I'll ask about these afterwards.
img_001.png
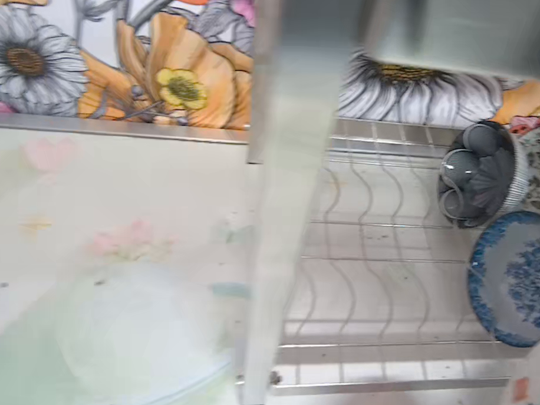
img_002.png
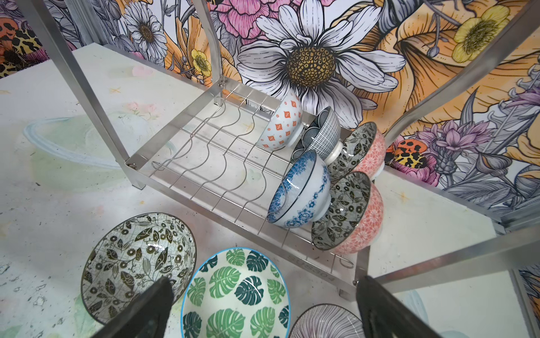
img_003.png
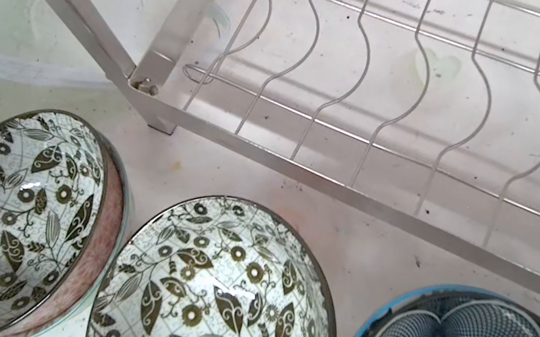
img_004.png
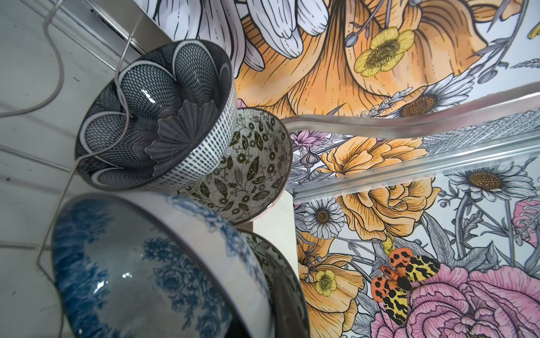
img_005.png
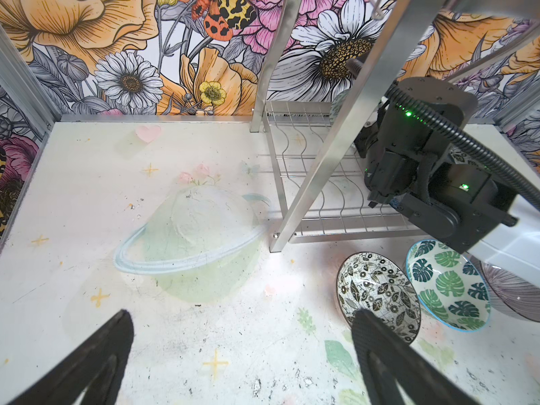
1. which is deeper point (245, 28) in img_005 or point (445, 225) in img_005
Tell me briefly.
Point (245, 28) in img_005.
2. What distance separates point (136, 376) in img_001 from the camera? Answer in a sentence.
Point (136, 376) in img_001 sits about 0.363 m away.
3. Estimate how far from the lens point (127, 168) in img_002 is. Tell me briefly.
0.281 m, roughly.
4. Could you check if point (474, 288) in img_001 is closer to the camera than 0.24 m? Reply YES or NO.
NO
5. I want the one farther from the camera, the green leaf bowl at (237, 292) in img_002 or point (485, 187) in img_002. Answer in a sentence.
Point (485, 187) in img_002 is more distant.
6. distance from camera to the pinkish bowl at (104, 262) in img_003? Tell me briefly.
0.246 m from the camera.
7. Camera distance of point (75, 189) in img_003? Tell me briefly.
Around 0.298 m.
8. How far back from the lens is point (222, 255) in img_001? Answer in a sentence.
The camera is 0.434 m from point (222, 255) in img_001.
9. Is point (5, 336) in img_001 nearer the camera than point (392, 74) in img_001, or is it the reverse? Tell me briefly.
Point (5, 336) in img_001, it seems.
